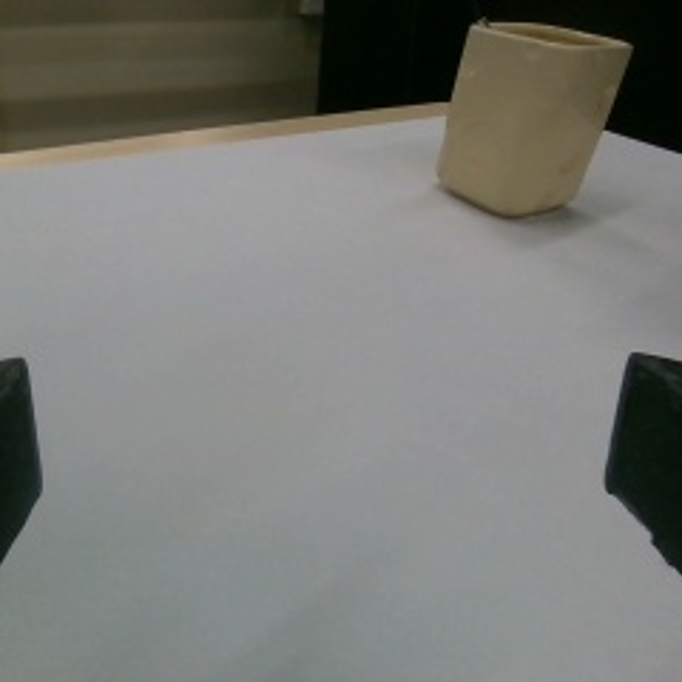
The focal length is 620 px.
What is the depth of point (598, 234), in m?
0.406
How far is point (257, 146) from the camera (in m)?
0.495
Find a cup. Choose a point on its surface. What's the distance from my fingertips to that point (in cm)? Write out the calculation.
Where the fingertips would meet: pixel (314, 382), depth ~ 11.4 cm
Cup: pixel (538, 72), depth ~ 36.1 cm
Ahead = object depth - fingertip depth = 36.1 - 11.4 = 24.7 cm
Right of the fingertips ~ 15.3 cm
Down from the fingertips ~ -16.6 cm
Total distance = sqrt(ahead**2 + right**2 + down**2) = sqrt(24.7**2 + 15.3**2 + (-16.6)**2) = 33.5 cm
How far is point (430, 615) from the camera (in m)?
0.172
